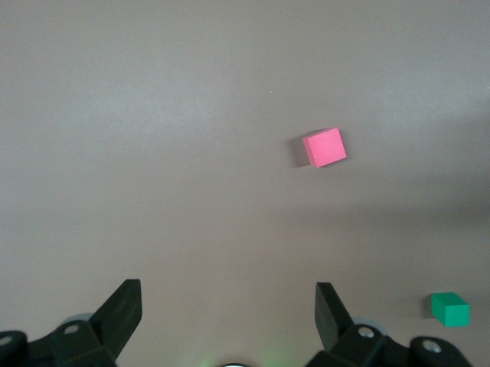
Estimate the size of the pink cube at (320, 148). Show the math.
Actual size ~ 6.7 cm
Edges: (307, 153), (341, 141)
Size in pixels = sqrt((341 - 307)**2 + (153 - 141)**2) = 36 px
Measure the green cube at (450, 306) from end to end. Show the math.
Actual size ~ 7.0 cm
Edges: (450, 293), (450, 326)
Size in pixels = 326 - 293 = 33 px
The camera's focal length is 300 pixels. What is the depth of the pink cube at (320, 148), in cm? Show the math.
Distance = focal length * actual size / size in pixels = 300 * 6.7 / 36 = 55.8 cm
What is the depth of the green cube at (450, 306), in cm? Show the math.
Distance = focal length * actual size / size in pixels = 300 * 7.0 / 33 = 63.6 cm
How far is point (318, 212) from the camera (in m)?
0.64
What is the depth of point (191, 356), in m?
0.71
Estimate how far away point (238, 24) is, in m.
0.58
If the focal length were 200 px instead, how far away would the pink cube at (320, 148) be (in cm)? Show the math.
Distance = focal length * actual size / size in pixels = 200 * 6.7 / 36 = 37.2 cm
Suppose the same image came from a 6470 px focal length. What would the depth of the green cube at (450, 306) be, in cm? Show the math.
Distance = focal length * actual size / size in pixels = 6470 * 7.0 / 33 = 1372.4 cm
